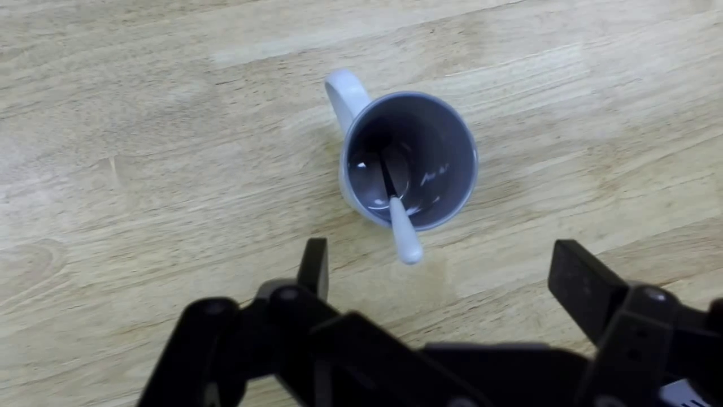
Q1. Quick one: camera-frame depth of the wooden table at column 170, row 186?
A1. Looks like 13.8 inches.

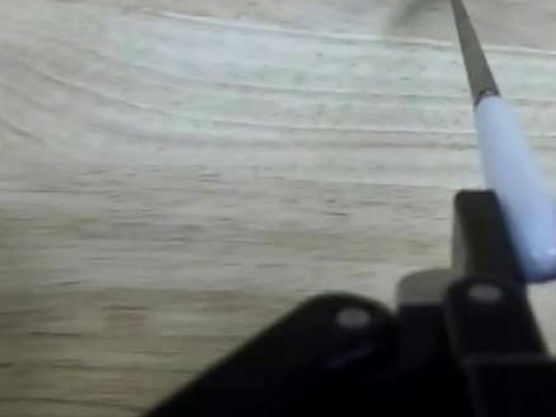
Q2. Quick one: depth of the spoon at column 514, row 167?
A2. Looks like 6.9 inches.

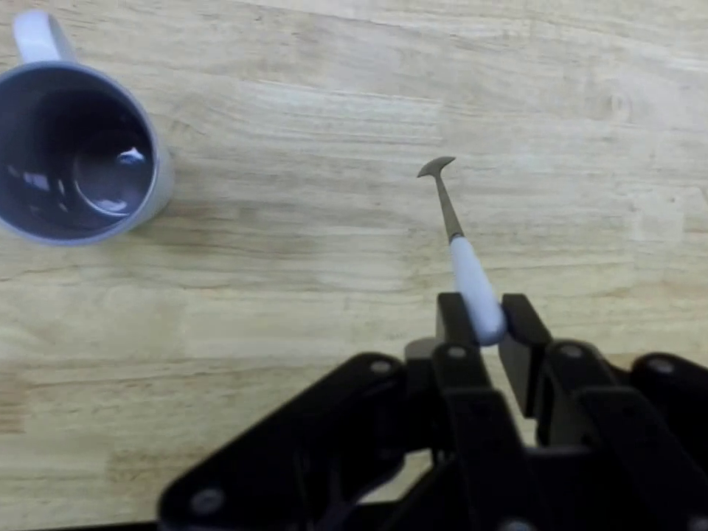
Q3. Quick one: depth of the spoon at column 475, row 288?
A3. Looks like 6.7 inches.

